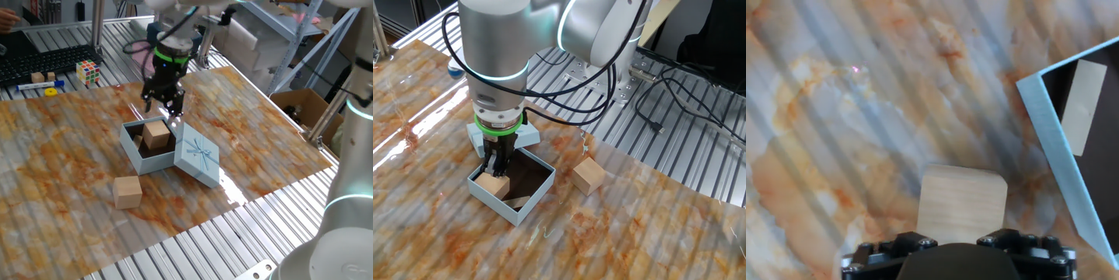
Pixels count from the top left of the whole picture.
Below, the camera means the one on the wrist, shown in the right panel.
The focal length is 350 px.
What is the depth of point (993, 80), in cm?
29.5
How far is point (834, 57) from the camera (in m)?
0.288
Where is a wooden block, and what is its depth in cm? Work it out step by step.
Pixel: (963, 204)
Endpoints: (919, 201), (1004, 212)
Size in the image = sqrt((1004 - 919)^2 + (212 - 201)^2) = 86 px
Physical size ≈ 5.9 cm
Distance = focal length * physical size / size in the image = 350 * 5.9 / 86 = 24.0 cm
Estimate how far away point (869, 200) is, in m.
0.300
